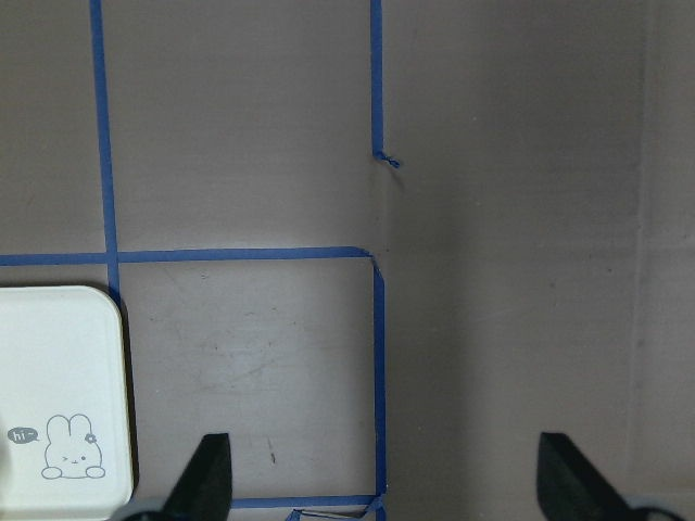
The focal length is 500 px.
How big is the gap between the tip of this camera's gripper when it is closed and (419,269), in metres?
0.306

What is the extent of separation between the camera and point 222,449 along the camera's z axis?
0.134 meters

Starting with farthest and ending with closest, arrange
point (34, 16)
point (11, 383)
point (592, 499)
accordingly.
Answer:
point (11, 383) → point (34, 16) → point (592, 499)

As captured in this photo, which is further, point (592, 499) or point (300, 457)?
point (300, 457)

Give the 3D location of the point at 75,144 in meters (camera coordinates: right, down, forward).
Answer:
(-0.240, -0.103, 0.439)

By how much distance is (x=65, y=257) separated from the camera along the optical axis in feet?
1.476

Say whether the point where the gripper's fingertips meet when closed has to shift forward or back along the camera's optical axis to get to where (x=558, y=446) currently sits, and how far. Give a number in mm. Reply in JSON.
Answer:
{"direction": "back", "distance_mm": 25}

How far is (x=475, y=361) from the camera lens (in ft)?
1.538

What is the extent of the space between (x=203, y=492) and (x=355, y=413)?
1.210ft

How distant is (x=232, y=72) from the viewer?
43.5cm

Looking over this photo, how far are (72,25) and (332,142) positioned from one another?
24.3 centimetres

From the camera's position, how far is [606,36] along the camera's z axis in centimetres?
43.9

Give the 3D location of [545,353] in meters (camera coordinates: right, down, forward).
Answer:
(0.182, 0.085, 0.469)

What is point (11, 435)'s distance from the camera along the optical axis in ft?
1.530

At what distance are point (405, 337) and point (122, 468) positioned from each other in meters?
0.292

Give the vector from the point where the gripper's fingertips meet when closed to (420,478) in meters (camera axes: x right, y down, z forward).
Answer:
(0.055, 0.149, 0.321)

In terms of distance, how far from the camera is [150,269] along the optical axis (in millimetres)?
453

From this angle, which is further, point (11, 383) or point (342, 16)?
point (11, 383)

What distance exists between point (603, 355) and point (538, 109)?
0.771 ft

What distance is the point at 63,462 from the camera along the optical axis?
470 millimetres

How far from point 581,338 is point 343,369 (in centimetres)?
22.3

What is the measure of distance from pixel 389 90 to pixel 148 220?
24.2 centimetres

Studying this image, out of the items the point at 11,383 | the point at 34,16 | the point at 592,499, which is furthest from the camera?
the point at 11,383

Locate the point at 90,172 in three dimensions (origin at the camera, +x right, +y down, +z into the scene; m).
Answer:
(-0.228, -0.080, 0.442)

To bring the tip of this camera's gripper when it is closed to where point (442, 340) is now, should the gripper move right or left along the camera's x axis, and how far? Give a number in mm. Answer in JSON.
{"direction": "right", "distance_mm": 73}

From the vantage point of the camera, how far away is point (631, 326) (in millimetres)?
468
